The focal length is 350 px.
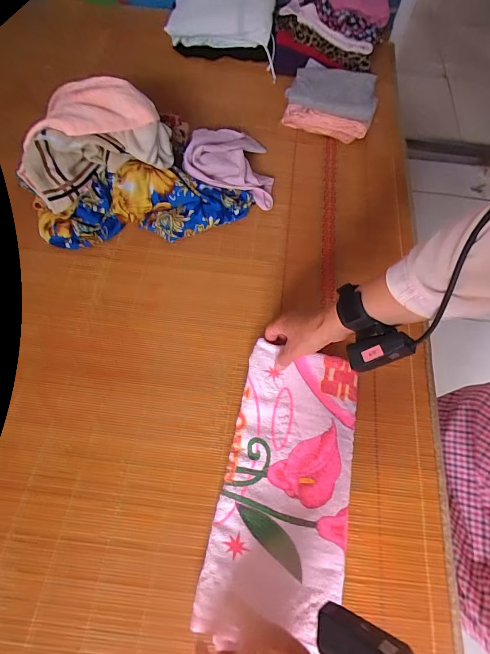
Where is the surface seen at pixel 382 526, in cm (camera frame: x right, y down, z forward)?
(18.3, 26.6, 46.9)

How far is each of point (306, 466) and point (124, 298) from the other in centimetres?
39.0

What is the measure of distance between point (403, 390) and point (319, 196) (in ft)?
1.37

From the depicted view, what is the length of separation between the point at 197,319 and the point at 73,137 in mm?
355

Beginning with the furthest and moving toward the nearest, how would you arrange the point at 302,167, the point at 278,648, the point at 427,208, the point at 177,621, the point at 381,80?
the point at 427,208, the point at 381,80, the point at 302,167, the point at 177,621, the point at 278,648

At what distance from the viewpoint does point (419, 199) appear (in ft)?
5.33

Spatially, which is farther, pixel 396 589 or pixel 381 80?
pixel 381 80

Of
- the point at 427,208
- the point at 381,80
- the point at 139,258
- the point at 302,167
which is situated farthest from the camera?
the point at 427,208

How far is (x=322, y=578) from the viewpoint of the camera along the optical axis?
41.3cm

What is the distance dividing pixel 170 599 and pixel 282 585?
0.446 ft

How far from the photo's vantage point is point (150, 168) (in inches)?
24.72

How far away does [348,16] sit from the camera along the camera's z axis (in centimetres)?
78.9

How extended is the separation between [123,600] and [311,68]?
3.457ft

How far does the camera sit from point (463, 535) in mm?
487

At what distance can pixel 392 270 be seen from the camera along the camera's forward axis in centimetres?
35.7

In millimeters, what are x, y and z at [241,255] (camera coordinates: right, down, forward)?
(-6, -131, 641)

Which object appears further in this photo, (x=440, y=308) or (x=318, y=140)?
(x=318, y=140)

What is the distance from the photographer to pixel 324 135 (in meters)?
0.79

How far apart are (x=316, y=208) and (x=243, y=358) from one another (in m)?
0.35

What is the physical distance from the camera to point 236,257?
0.64 metres

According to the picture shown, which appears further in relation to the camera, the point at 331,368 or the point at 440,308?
the point at 331,368

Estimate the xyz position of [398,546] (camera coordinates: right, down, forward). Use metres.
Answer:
(0.202, 0.287, 0.461)

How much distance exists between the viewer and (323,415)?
0.49 metres
